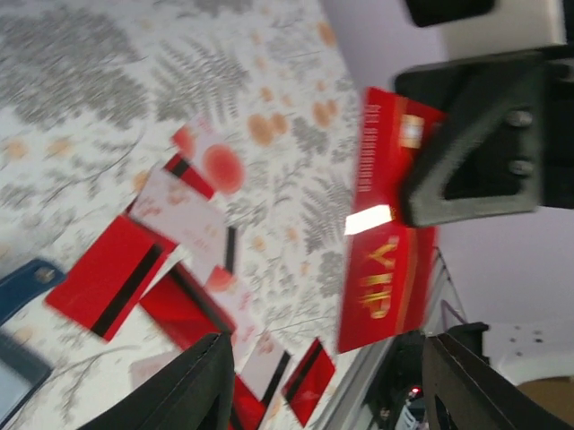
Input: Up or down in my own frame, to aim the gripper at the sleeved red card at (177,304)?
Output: Down
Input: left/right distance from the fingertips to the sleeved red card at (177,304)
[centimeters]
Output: Left 12.8 centimeters
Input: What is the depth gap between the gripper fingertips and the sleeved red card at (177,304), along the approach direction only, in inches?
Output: 7.6 inches
